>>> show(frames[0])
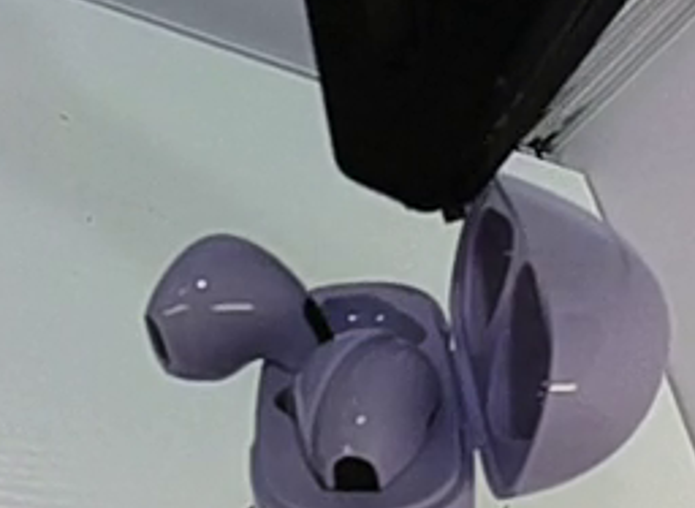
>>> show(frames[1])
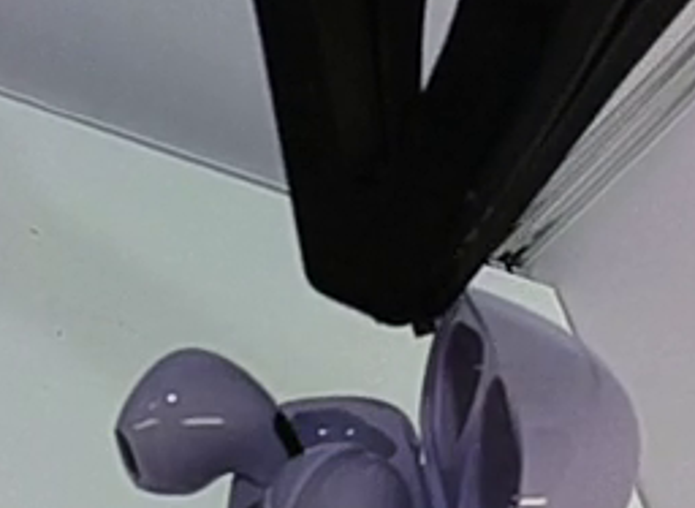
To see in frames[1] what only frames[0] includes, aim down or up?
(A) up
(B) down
(B)
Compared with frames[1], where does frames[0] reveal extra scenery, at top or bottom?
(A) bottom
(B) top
(A)
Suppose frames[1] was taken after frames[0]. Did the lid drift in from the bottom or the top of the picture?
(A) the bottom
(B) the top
(B)
